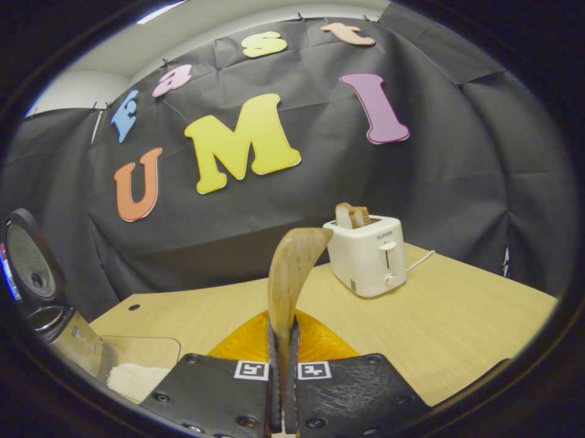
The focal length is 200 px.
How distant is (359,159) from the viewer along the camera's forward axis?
1.832 ft

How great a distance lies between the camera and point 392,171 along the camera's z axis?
0.564 meters

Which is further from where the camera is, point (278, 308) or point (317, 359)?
point (278, 308)

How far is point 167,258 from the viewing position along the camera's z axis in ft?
2.100

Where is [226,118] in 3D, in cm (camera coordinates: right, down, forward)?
(-21.2, -38.9, 57.1)

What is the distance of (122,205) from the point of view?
0.635 metres

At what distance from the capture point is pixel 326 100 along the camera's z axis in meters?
0.532

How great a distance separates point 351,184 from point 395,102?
38.9cm

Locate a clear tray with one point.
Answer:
(137, 365)

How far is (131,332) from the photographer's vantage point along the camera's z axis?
326 mm

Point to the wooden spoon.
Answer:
(289, 280)

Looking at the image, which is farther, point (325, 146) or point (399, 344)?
point (325, 146)

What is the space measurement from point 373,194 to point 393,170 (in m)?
0.117

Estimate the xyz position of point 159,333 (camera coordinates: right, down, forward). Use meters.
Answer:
(-0.335, 0.320, 0.337)

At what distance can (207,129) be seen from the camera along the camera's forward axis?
1.899ft

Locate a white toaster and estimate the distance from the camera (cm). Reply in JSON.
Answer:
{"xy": [365, 255], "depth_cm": 35.8}

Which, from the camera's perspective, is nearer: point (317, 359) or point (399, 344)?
point (317, 359)

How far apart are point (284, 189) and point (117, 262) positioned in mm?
885

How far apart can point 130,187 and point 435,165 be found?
46.04 inches

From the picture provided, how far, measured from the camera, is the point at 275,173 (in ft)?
1.903
